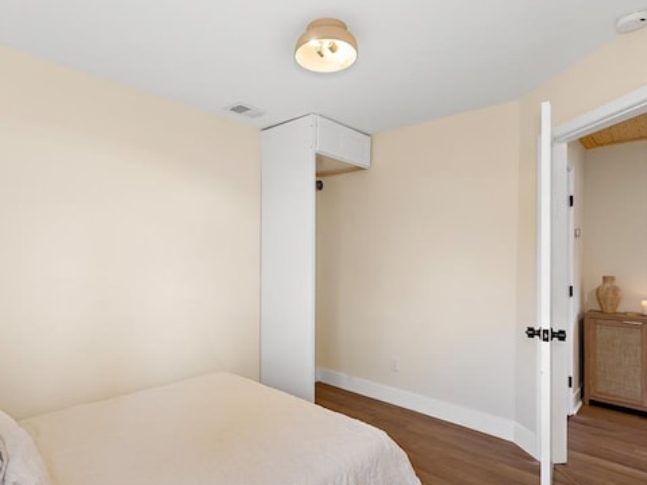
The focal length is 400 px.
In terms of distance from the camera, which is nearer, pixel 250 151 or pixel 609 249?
pixel 250 151

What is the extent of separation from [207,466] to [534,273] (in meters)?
2.37

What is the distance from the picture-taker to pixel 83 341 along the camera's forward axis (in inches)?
92.0

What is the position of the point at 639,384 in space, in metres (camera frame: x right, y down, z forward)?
(2.62, 1.19, 3.52)

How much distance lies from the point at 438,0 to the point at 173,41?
4.37ft

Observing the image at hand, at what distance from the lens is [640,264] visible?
3899 mm

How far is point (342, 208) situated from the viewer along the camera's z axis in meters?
4.03

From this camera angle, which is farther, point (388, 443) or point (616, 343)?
point (616, 343)

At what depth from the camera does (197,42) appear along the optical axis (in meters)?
2.11

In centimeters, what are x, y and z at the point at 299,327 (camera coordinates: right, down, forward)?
(-20, 69, 319)

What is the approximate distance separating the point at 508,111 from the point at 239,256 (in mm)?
2326

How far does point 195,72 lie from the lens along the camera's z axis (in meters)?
2.44

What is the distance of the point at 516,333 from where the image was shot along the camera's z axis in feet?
9.79

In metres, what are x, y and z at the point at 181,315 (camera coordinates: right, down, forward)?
(-1.06, 0.55, 2.87)

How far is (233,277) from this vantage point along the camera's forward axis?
324 cm

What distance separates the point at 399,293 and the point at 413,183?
3.22 ft

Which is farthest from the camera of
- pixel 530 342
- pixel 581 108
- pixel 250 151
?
pixel 250 151

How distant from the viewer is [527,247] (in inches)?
115

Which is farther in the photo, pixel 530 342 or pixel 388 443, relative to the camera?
pixel 530 342

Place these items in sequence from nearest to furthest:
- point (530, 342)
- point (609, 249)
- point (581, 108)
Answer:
point (581, 108) < point (530, 342) < point (609, 249)

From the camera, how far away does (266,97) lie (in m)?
2.84

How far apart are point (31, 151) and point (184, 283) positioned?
1270mm

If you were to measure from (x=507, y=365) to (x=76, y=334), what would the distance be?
2974 millimetres
